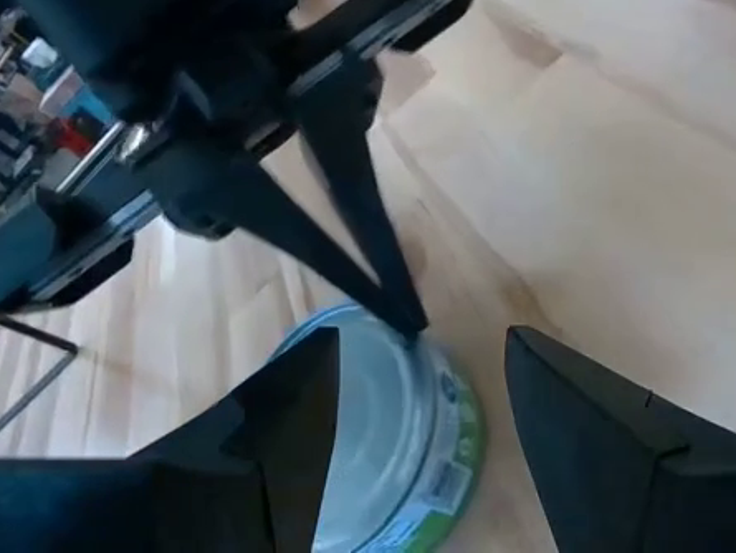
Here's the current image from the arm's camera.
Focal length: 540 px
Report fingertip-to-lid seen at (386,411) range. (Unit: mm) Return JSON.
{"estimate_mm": 55}
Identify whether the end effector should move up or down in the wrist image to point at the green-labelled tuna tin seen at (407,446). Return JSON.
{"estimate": "down"}
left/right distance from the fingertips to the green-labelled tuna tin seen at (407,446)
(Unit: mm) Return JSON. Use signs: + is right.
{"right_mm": -3}
